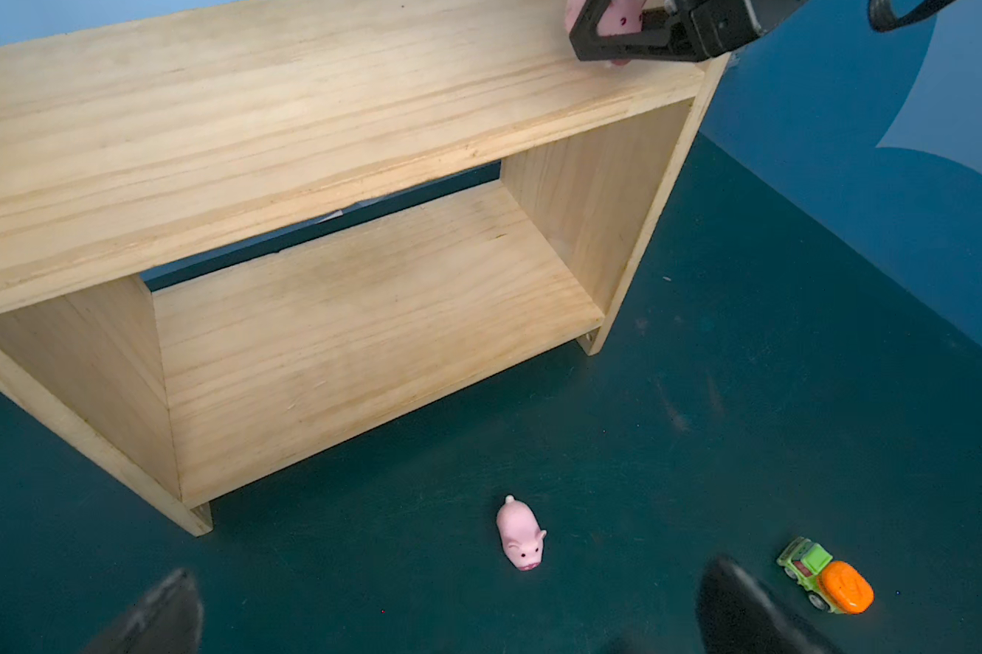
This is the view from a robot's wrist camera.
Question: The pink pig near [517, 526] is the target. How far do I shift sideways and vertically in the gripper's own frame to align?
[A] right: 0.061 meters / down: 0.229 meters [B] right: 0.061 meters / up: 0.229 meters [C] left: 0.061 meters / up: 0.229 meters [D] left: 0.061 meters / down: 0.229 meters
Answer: [A]

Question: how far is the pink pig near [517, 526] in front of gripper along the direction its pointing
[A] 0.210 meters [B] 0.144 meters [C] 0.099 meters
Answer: [A]

